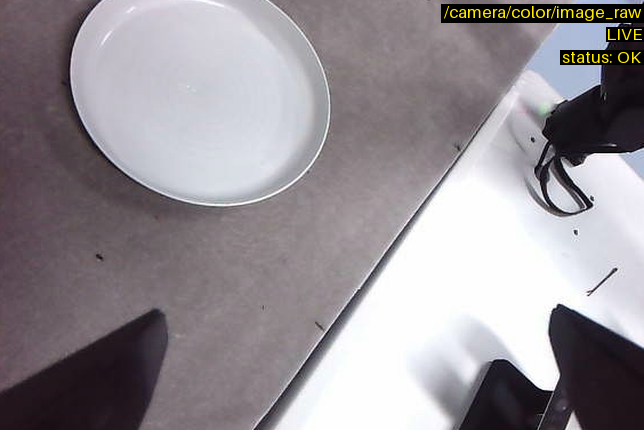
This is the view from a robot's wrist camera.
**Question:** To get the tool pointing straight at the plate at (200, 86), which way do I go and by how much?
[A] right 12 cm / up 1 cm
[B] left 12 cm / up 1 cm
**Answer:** B

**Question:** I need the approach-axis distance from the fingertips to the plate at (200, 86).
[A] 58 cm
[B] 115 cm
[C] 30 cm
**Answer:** C

